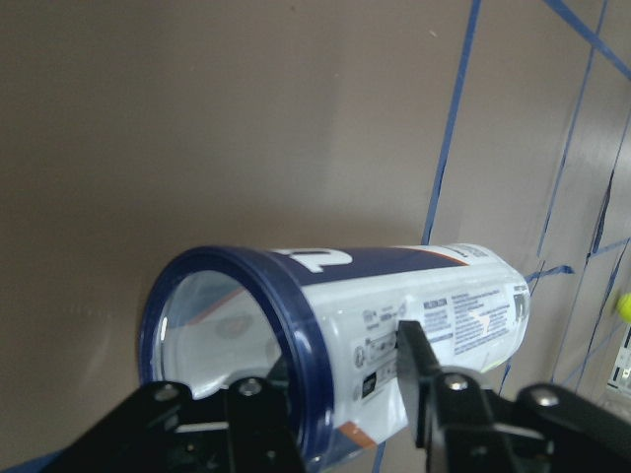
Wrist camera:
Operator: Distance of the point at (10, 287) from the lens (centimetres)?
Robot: about 12.9 centimetres
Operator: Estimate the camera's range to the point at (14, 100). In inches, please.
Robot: about 4.6 inches
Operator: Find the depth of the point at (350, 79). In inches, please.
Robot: about 8.1 inches
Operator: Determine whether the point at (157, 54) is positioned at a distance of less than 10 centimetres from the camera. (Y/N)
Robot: N
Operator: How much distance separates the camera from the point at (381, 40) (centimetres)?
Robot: about 21.4 centimetres
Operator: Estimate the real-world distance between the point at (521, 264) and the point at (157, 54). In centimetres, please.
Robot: about 40.4 centimetres
